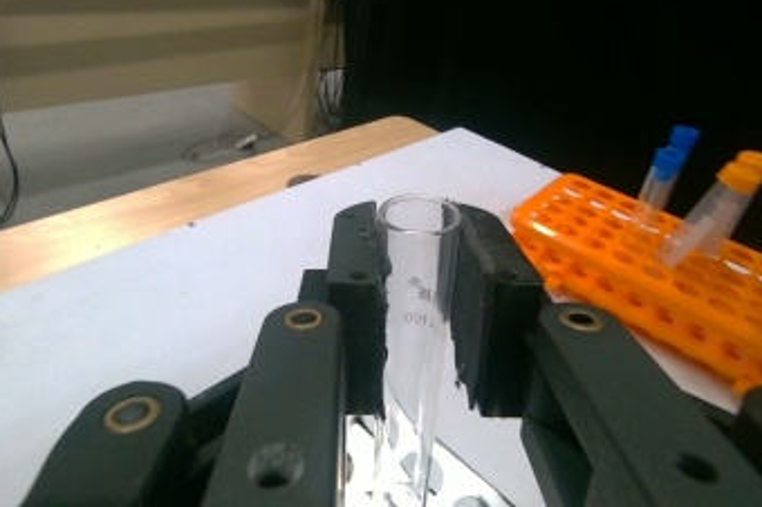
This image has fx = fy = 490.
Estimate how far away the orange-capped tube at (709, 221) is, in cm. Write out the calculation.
True size ≈ 7.8 cm
Edges: (676, 263), (752, 168)
Apparent size = √((752 − 676)² + (263 − 168)²) = 122 px
Distance = focal length × true size / apparent size = 490 × 7.8 / 122 = 31.3 cm
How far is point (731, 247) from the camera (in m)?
0.387
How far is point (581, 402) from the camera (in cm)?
6.0
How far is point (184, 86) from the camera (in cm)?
156.2
